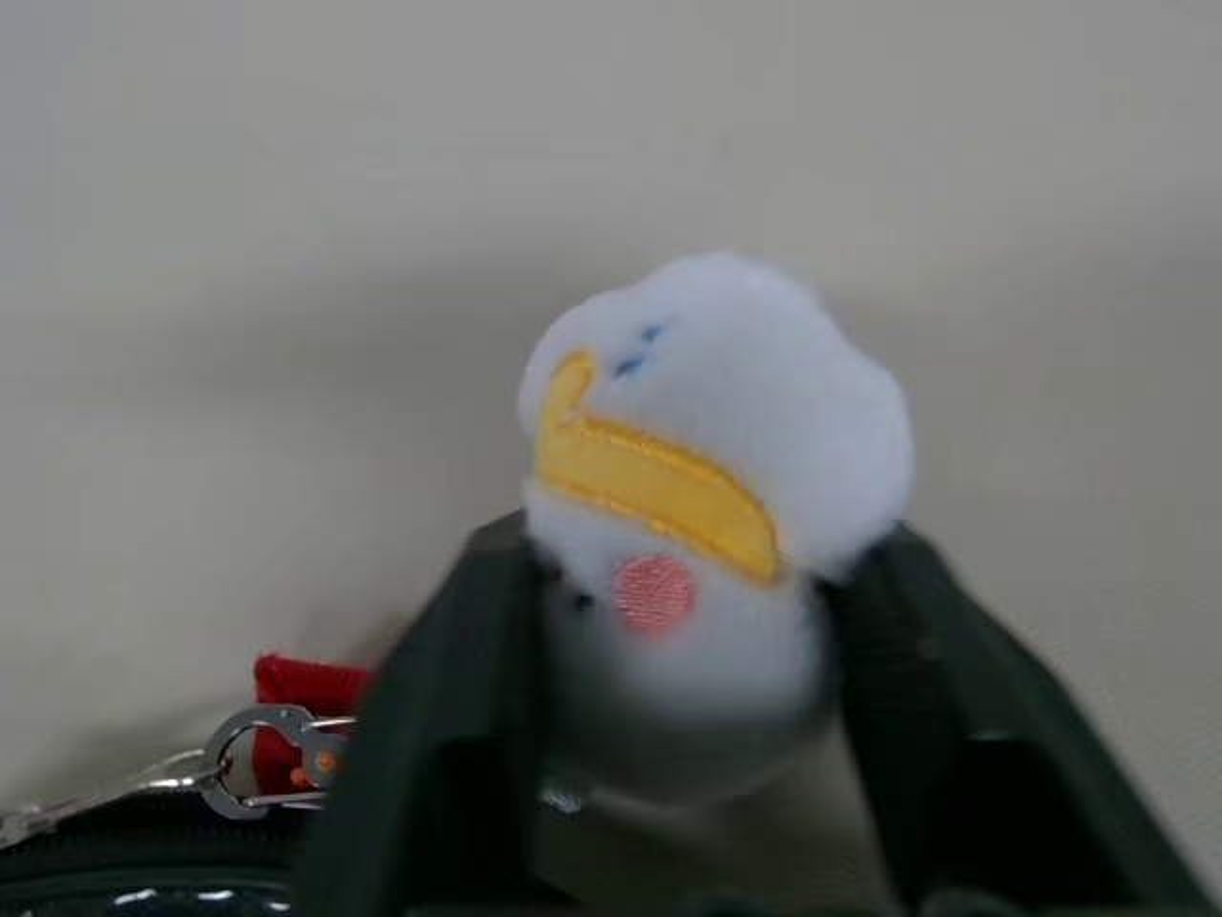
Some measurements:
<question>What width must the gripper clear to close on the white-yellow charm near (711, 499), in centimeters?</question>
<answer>approximately 3.7 cm</answer>
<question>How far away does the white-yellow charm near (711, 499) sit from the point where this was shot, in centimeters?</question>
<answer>approximately 7.3 cm</answer>
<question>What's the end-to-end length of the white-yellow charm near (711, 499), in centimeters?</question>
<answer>approximately 5.9 cm</answer>
